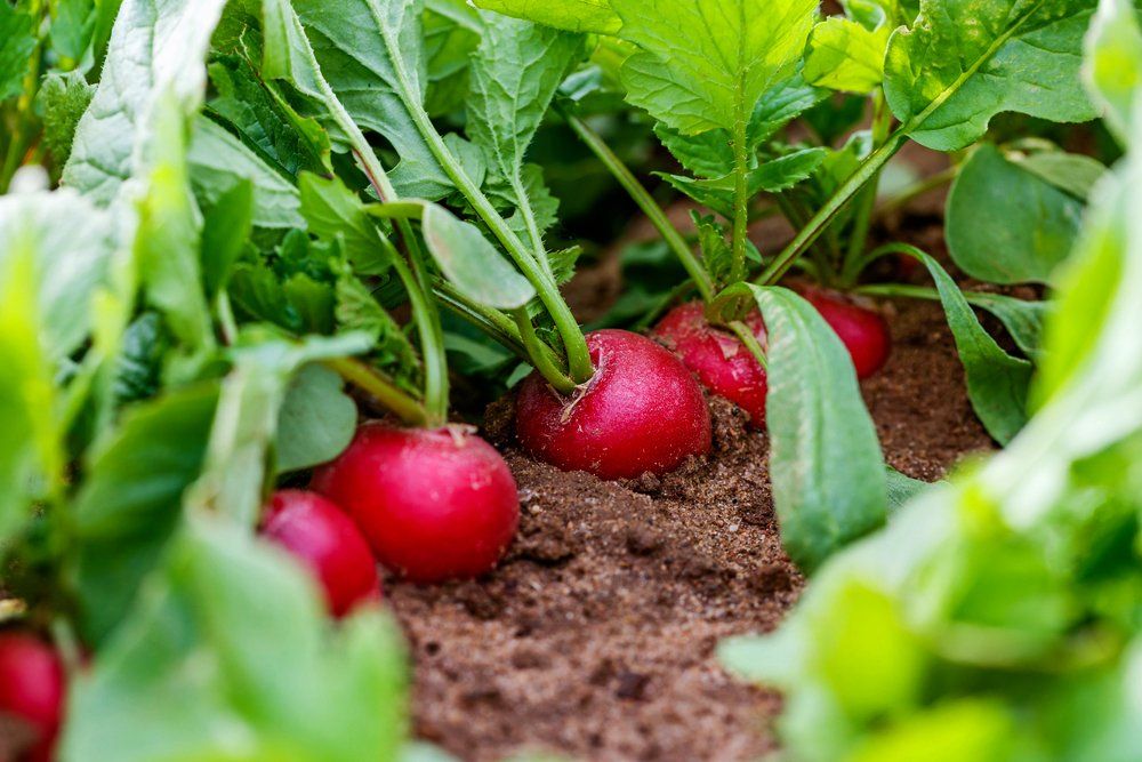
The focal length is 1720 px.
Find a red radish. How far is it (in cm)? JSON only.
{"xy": [427, 498], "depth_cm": 28.7}
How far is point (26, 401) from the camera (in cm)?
24.0
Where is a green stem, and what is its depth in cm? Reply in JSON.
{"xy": [497, 225], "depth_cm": 32.8}
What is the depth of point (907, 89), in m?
0.342
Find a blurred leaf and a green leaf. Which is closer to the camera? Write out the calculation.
Blurred leaf: pixel (134, 502), depth ~ 25.2 cm
Green leaf: pixel (817, 434), depth ~ 27.9 cm
Depths: 25.2 < 27.9
Answer: blurred leaf
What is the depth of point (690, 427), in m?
0.338
